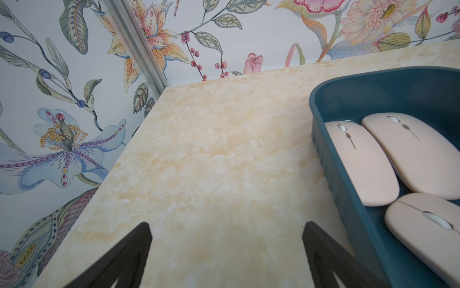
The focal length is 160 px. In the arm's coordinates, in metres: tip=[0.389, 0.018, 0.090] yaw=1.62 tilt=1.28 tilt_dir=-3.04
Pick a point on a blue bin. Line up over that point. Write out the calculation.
Blue bin: at (419, 91)
Going straight down, the gripper lands at: (246, 265)
Error right in the picture ≈ 0.230 m
Error up in the picture ≈ 0.145 m
Picture right, in the arm's axes = (cos(yaw), sin(yaw)) = (cos(1.62), sin(1.62)) = (-0.049, 0.999)
Picture up, in the arm's axes = (-sin(yaw), cos(yaw)) = (-0.999, -0.049)
Move = error right × picture right + error up × picture up = 0.230 × (-0.049, 0.999) + 0.145 × (-0.999, -0.049) = (-0.156, 0.223) m
Target = tip + move = (0.389, 0.018) + (-0.156, 0.223) = (0.233, 0.241) m
Length of the move = √((-0.156)² + 0.223²) = 0.272 m
Lined up before moving (within 0.02 m)? 0.272 ≥ 0.02, so no
